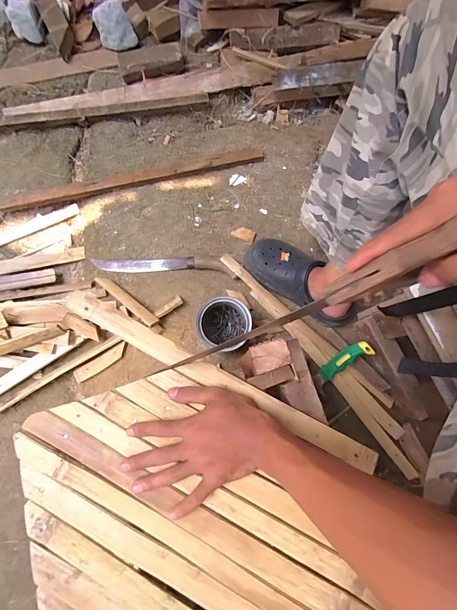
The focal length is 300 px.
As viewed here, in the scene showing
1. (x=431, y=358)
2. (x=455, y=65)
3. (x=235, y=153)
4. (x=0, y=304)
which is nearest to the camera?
(x=455, y=65)

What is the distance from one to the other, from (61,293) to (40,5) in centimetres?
78.2

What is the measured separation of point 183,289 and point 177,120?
1.603 ft

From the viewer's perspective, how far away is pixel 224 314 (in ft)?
2.244

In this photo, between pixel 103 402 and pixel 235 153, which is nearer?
pixel 103 402

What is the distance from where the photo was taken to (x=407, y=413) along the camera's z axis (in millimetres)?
647

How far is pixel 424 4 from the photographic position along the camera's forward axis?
0.337 m

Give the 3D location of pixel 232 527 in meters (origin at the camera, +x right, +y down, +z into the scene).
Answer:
(0.005, 0.261, 0.354)

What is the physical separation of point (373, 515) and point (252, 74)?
99.1 centimetres

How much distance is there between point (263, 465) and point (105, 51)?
1085 millimetres

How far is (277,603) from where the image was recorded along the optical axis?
336mm

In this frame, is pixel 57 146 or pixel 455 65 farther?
pixel 57 146

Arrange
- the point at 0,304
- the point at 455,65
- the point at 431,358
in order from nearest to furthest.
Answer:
the point at 455,65 < the point at 431,358 < the point at 0,304

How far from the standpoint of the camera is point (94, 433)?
1.233 ft

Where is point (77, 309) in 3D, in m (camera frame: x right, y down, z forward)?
(-0.203, 0.005, 0.404)

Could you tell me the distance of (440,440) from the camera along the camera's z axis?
33.3 centimetres

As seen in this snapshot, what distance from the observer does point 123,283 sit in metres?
0.720

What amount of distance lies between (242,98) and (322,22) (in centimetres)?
31.4

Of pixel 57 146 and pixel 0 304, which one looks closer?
pixel 0 304

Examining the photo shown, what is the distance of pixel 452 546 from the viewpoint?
0.175 meters

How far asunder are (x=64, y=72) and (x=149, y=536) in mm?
1079

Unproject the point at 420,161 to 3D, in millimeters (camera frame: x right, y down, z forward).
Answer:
(248, -186, 389)

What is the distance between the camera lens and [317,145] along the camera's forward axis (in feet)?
2.735
